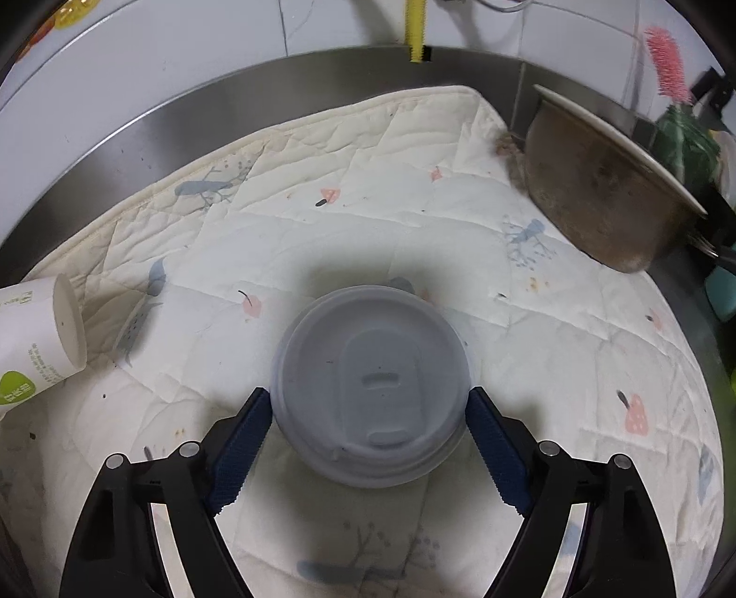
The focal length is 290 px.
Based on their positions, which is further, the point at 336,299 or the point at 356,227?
the point at 356,227

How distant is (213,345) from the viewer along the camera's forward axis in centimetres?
14.4

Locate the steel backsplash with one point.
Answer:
(321, 67)

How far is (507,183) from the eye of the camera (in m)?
0.228

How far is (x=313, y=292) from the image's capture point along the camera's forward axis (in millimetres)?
163

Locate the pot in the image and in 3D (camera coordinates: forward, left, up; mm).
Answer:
[602, 203], at (144, -163, 70)

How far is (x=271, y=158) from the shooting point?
0.201m

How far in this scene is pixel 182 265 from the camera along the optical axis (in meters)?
0.182

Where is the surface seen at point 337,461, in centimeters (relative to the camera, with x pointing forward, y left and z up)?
(9.5, 1.1, -6.0)

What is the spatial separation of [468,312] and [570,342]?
0.066m

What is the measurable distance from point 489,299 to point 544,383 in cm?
5.7

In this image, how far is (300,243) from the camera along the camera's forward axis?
0.614 ft

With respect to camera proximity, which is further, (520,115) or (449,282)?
(520,115)

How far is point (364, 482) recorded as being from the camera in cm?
9.5

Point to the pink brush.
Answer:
(665,62)

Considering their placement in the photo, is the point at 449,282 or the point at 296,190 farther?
the point at 296,190

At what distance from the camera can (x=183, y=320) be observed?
6.07 inches

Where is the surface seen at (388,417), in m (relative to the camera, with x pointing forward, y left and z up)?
(0.102, -0.008, -0.044)

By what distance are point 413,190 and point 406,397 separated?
0.170 metres

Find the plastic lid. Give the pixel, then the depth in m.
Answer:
(370, 385), 0.108 m

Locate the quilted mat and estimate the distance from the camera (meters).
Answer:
(368,184), 0.223 meters

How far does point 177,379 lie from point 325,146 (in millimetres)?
204
